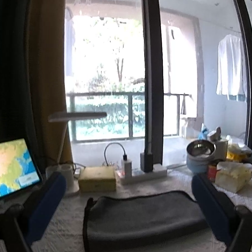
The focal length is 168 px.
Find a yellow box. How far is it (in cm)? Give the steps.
Pixel: (97, 178)
Endpoints: (78, 180), (116, 178)
Span in the image = √((116 − 78)² + (180 − 178)²) = 38 px
Actual span ≈ 12.0 cm
Distance = focal length × actual span / span in the image = 168 × 12.0 / 38 = 53.1 cm
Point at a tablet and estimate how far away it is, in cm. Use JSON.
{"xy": [4, 170], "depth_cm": 41.0}
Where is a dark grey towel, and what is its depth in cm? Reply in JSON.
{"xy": [142, 221], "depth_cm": 35.3}
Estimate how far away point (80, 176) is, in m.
0.511
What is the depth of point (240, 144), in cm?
63.9
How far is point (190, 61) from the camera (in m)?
0.842
